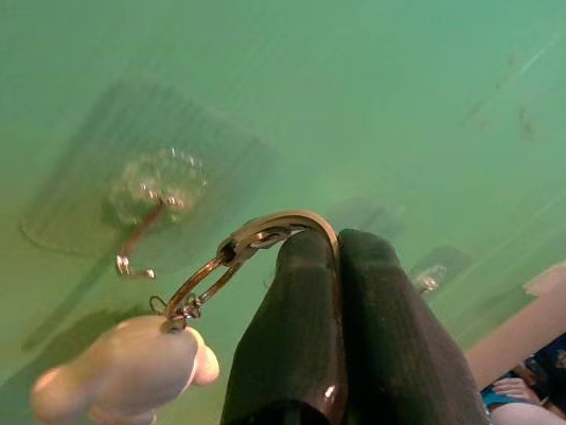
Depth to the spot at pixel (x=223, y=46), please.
9.2 centimeters.

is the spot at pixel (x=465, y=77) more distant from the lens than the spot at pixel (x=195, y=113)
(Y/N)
Y.

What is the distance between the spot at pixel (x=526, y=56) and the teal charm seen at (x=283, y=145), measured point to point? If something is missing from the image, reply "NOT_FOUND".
NOT_FOUND

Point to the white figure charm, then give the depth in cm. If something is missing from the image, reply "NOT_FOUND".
(x=123, y=375), 11.3 centimeters

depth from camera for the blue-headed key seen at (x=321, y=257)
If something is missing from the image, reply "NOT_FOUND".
NOT_FOUND

